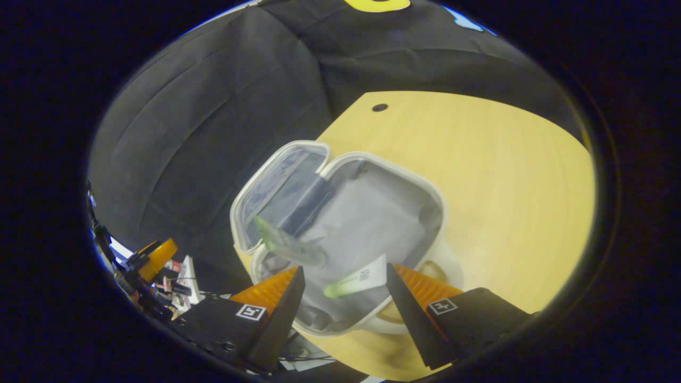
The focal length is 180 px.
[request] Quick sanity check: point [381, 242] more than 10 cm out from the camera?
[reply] Yep
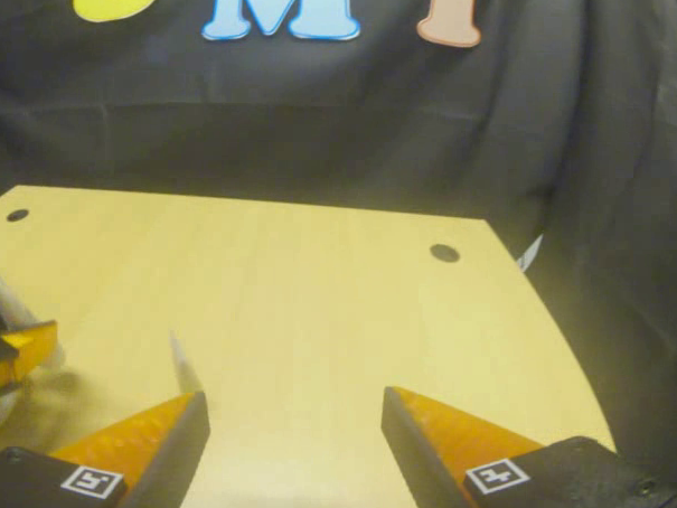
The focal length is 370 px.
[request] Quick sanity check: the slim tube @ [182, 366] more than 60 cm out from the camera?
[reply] Nope
